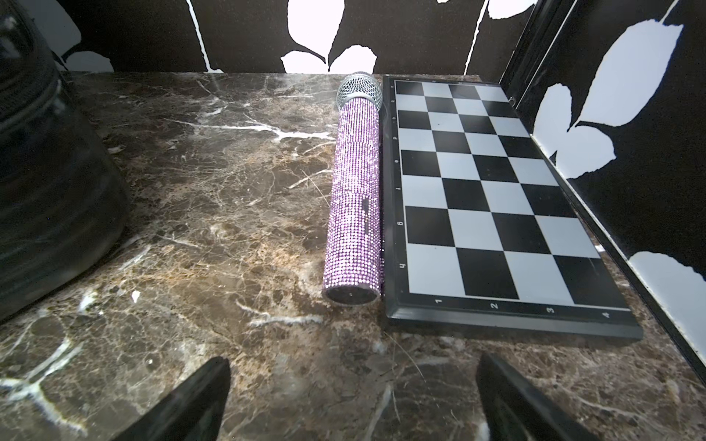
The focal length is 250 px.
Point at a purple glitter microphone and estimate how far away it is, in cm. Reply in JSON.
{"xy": [351, 265], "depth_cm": 14.7}
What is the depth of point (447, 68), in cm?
36.5
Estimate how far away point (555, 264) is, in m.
0.16
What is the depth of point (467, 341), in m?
0.16
